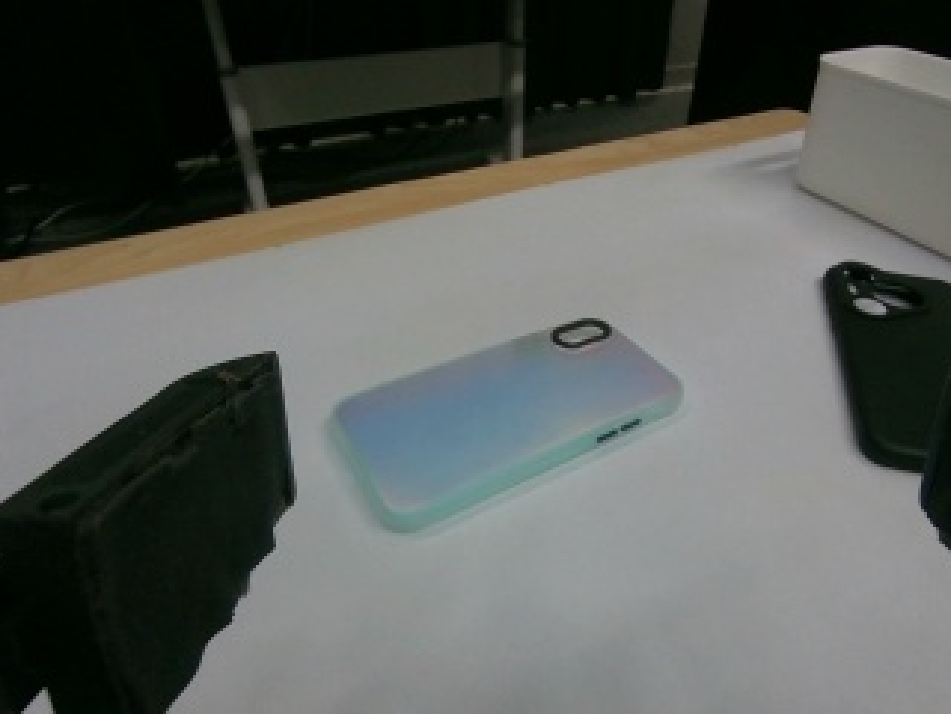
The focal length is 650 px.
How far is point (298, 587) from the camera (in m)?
0.22
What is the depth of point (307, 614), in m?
0.21
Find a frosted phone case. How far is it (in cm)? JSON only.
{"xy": [471, 423], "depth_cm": 27.2}
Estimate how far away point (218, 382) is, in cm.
7.9
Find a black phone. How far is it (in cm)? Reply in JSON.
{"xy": [901, 322], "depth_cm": 34.6}
